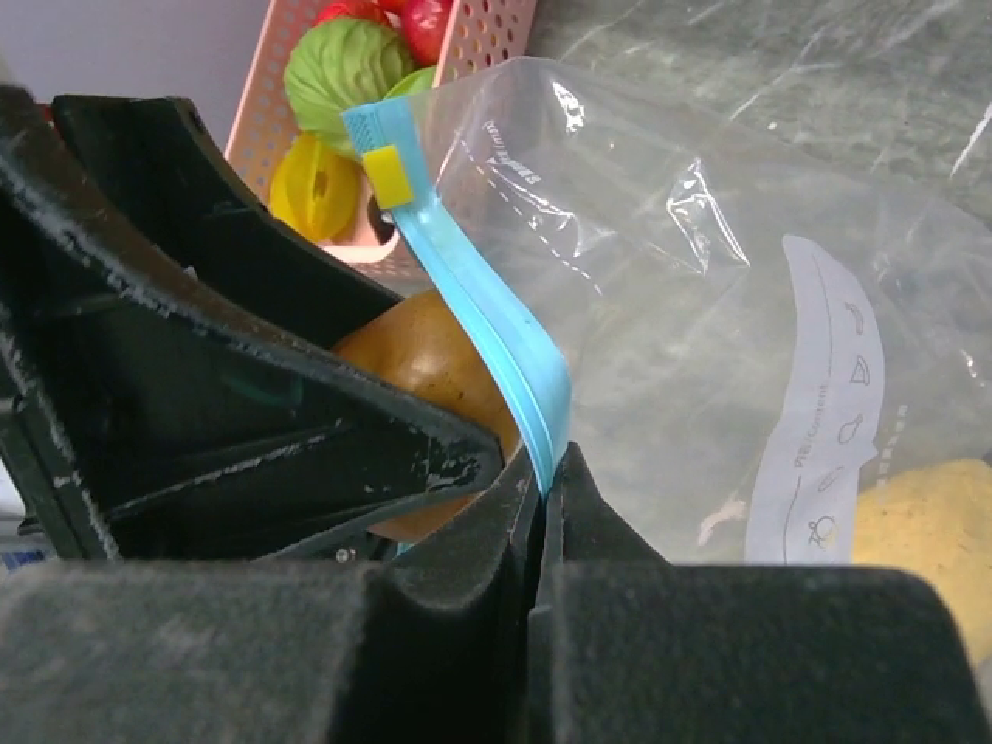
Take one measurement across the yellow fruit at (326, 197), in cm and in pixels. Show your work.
Actual size ≈ 6.6 cm
Edge pixels: (279, 166), (353, 216)
Size in the image = √((353 - 279)² + (216 - 166)²) = 89 px
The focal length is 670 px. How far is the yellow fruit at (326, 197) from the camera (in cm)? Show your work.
Depth = focal length × actual size / size in the image = 670 × 6.6 / 89 = 49.7 cm
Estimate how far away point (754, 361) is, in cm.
36.1
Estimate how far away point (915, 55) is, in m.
0.356
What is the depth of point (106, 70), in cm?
53.7
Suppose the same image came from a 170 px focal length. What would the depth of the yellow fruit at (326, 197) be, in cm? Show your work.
Depth = focal length × actual size / size in the image = 170 × 6.6 / 89 = 12.6 cm
